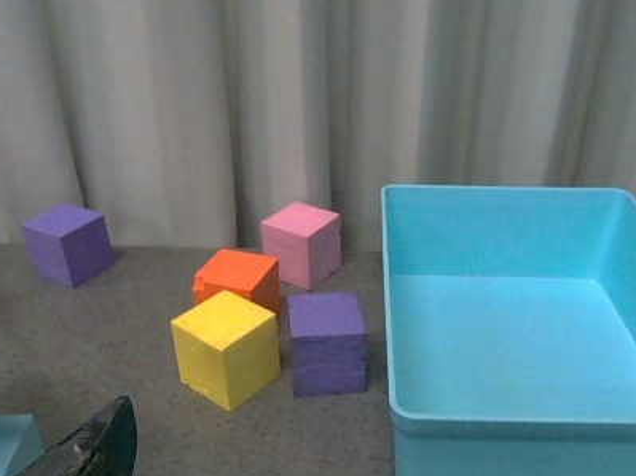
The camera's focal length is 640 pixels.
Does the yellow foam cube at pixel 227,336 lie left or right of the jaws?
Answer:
left
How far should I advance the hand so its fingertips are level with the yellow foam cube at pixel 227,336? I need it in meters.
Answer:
about 0.311 m
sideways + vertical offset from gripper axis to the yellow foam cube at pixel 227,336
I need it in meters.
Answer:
left 0.088 m; down 0.210 m
